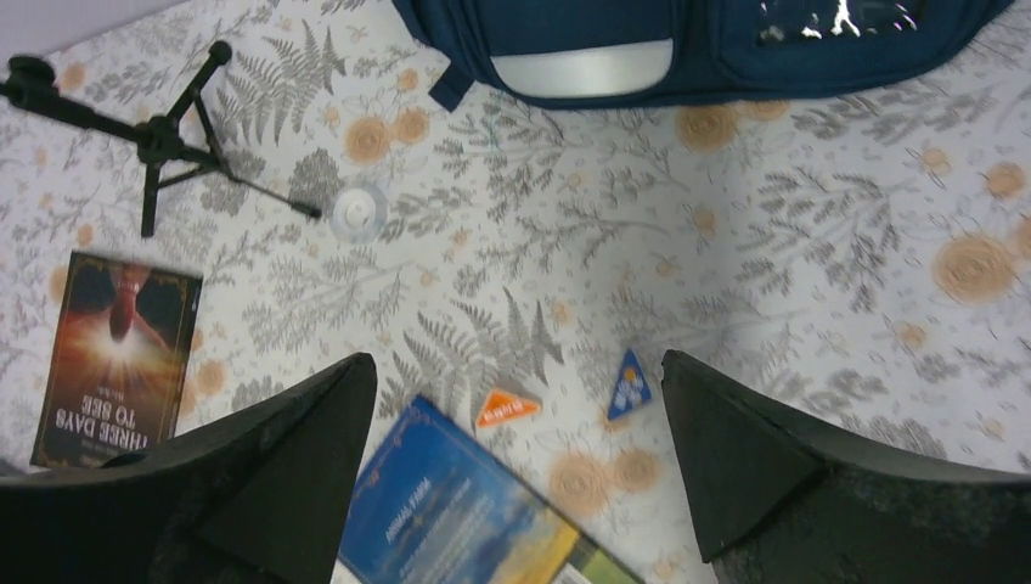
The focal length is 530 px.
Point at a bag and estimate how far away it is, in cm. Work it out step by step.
Pixel: (574, 54)
Edges: (446, 55), (955, 55)
Apparent span = 955 - 446 = 509 px
Physical span ≈ 29.3 cm
Depth = focal length · physical span / apparent span = 530 · 29.3 / 509 = 30.5 cm
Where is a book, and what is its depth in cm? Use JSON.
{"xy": [452, 523], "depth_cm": 38.5}
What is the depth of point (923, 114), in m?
0.32
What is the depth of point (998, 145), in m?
0.31
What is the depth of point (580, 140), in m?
0.38
